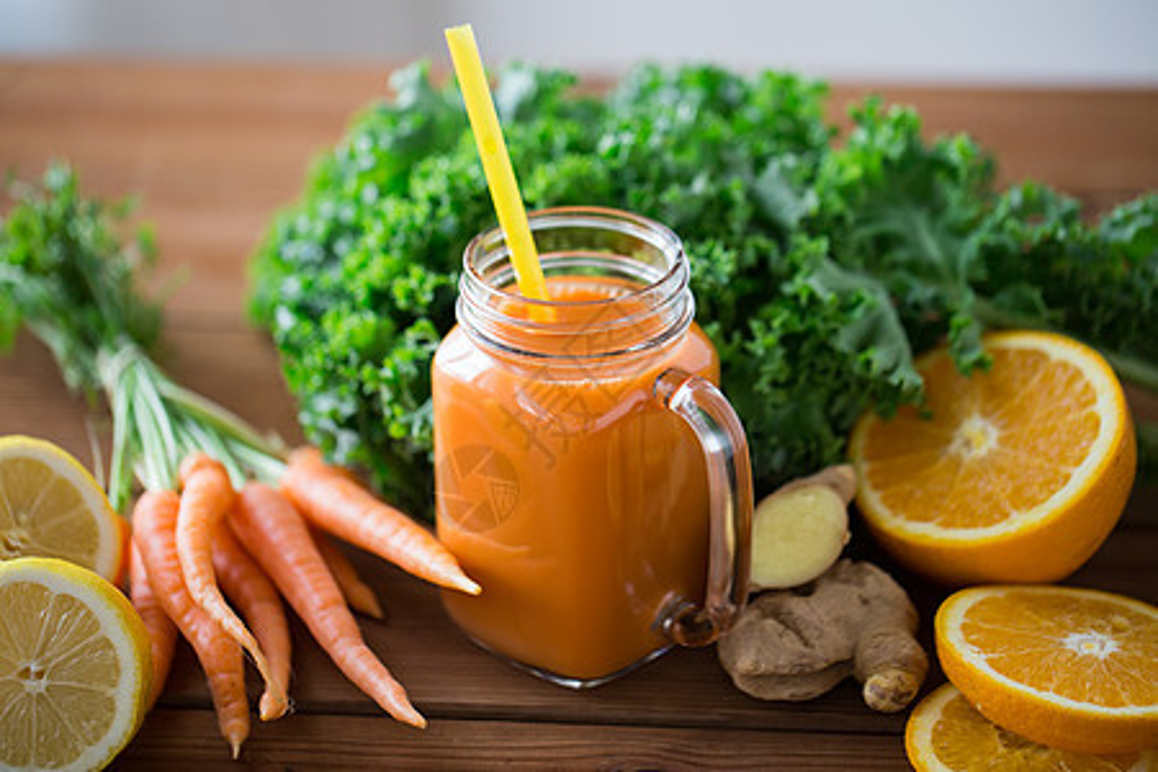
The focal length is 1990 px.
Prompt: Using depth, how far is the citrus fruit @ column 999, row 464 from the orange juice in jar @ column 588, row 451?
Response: 13.8 cm

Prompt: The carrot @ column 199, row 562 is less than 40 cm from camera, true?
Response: no

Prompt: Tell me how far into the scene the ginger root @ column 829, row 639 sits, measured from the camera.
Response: 55.6 cm

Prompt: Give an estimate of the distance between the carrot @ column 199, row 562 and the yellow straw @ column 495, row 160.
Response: 14.5 cm

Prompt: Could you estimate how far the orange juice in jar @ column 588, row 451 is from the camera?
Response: 52.3 cm

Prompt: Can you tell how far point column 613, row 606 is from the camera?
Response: 55.0 cm

